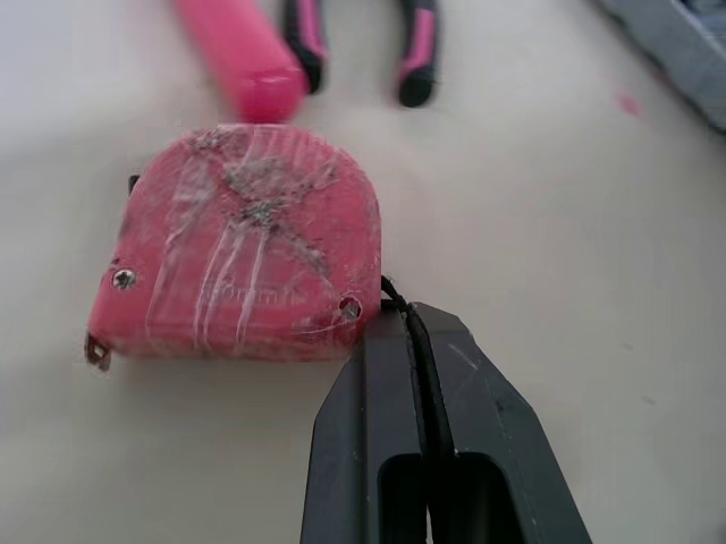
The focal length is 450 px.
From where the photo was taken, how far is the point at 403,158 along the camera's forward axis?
130mm

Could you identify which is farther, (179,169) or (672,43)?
(672,43)

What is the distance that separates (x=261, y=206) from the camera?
3.76 inches

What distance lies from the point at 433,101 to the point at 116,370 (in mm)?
118

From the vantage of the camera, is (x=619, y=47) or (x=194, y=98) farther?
(x=619, y=47)

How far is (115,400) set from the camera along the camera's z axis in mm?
97

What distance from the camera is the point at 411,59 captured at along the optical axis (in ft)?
0.448

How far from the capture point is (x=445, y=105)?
0.143 meters

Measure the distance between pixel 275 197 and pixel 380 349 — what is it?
41 millimetres

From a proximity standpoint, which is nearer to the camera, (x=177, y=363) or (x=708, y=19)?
(x=177, y=363)

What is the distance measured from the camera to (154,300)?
0.085 metres

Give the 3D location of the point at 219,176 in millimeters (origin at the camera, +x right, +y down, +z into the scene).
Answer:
(-32, -21, 97)

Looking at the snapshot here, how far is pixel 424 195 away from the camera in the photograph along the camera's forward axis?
0.125 meters

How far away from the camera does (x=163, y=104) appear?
0.127m

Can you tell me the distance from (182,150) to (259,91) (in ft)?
0.107

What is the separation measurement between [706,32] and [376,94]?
0.410 ft

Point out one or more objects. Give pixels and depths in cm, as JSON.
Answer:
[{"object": "pink tape measure", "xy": [244, 244], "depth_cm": 9.2}]

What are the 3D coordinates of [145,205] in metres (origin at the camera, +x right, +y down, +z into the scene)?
(-0.046, -0.014, 0.093)
